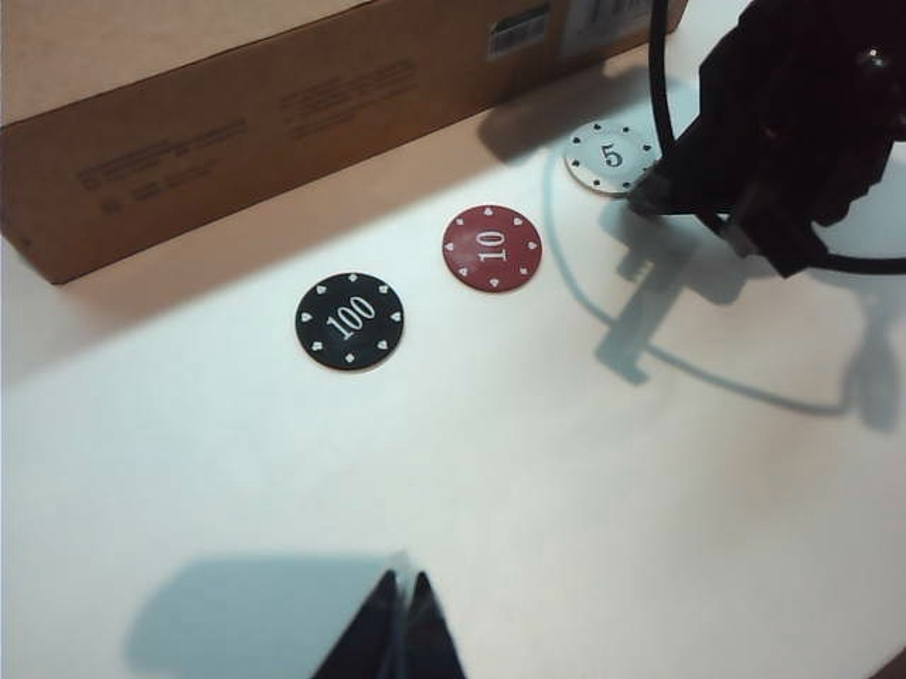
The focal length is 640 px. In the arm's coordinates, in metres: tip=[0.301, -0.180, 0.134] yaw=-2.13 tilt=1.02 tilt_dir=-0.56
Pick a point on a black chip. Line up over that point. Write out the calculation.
Black chip: at (347, 321)
Where the gripper would land: (428, 651)
Error right in the picture ≈ -0.034 m
Error up in the picture ≈ 0.105 m
Picture right, in the arm's axes = (cos(yaw), sin(yaw)) = (cos(-2.13), sin(-2.13)) = (-0.531, -0.848)
Picture up, in the arm's axes = (-sin(yaw), cos(yaw)) = (0.848, -0.531)
Move = error right × picture right + error up × picture up = -0.034 × (-0.531, -0.848) + 0.105 × (0.848, -0.531) = (0.107, -0.027) m
Goal = tip + move = (0.301, -0.180) + (0.107, -0.027) = (0.408, -0.207) m
Distance to move = √(0.107² + (-0.027)²) = 0.110 m
Lined up before the move (within 0.02 m)? 0.110 ≥ 0.02, so no
